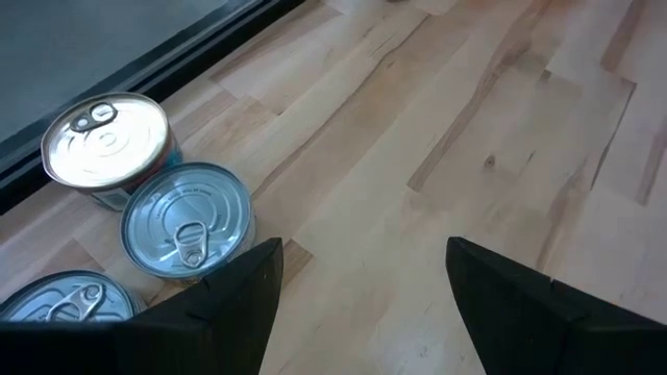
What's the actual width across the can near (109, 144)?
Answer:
83 mm, roughly.
